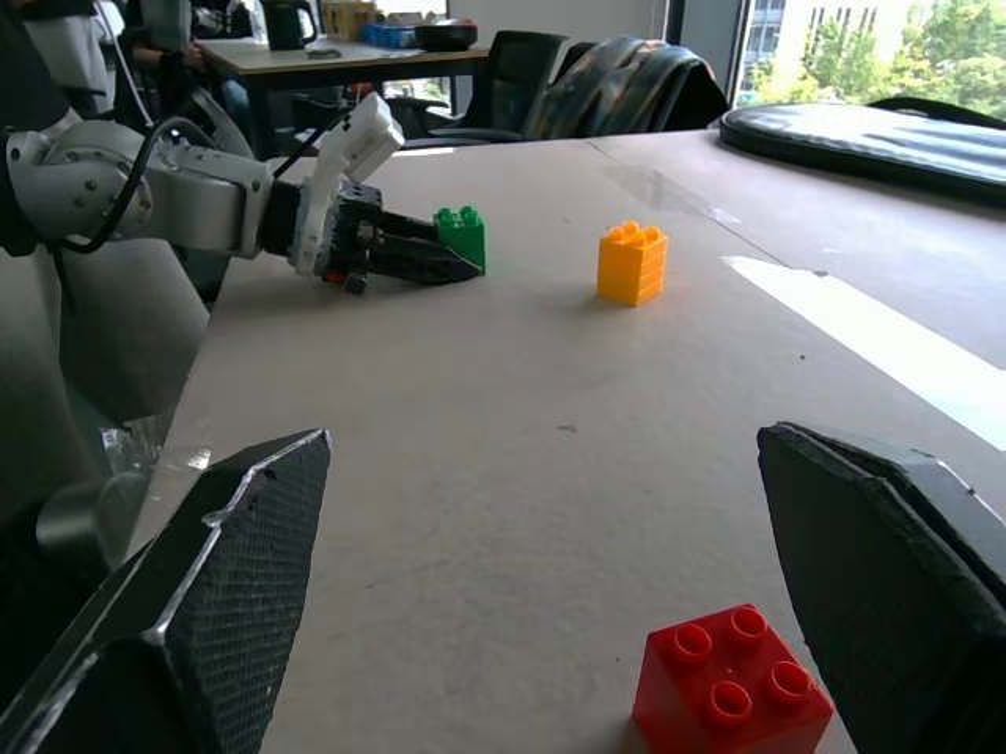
In which horizontal direction must the red cube at (720, 690) be translated to be centred in the frame?
1) right 2) left
Answer:
2) left
Using the yellow cube at (634, 252) as the baseline, is the red cube at (720, 690) closer to the camera or farther from it?
1) farther 2) closer
Answer:
2) closer
From what you can see, is the yellow cube at (634, 252) narrow enough to fit between fingers opened to 9 centimetres?
1) Yes 2) No
Answer:
1) Yes
relative to the red cube at (720, 690), is the yellow cube at (634, 252) down or up in the photo
1) down 2) up
Answer:
2) up
